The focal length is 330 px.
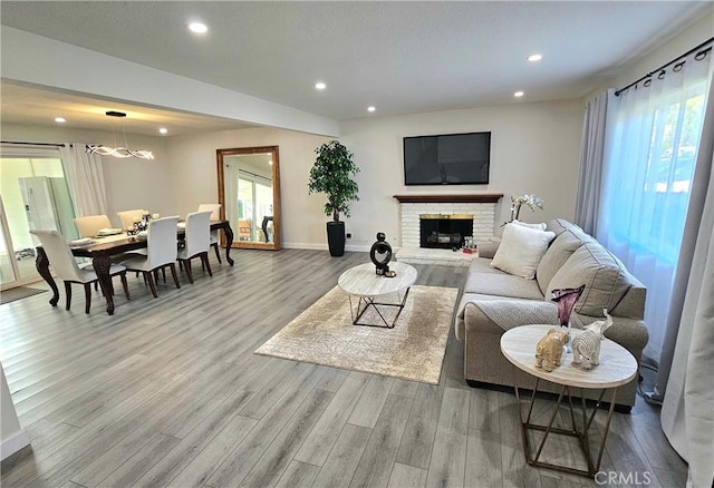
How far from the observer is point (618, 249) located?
322 cm

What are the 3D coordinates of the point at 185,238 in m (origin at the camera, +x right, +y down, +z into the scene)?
(-2.47, -0.07, 4.77)

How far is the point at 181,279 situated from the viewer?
4996 millimetres

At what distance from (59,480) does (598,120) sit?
519 centimetres

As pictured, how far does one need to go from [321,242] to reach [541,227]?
4.21 m

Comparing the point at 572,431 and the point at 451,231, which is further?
the point at 451,231

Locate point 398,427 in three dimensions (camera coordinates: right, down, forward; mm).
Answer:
(243, 1068, 1929)

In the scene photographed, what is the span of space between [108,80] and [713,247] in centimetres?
398

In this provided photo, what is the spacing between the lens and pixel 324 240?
6.76 metres

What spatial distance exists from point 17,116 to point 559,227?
274 inches

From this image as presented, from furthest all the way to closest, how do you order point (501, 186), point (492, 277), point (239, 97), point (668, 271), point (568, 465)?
point (501, 186)
point (239, 97)
point (492, 277)
point (668, 271)
point (568, 465)

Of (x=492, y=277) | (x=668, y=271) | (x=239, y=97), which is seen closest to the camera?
(x=668, y=271)

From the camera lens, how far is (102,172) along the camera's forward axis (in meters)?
6.09

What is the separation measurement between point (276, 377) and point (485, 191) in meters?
4.49

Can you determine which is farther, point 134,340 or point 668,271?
point 134,340

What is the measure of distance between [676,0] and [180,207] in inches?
330

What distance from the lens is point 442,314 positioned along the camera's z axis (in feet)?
11.2

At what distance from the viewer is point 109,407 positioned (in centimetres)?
218

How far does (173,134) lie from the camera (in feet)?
23.1

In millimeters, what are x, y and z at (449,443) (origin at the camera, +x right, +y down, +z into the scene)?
(497, 1081, 1790)

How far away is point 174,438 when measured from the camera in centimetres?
190

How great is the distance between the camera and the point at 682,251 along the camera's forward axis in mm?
1899

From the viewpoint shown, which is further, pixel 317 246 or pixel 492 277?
pixel 317 246
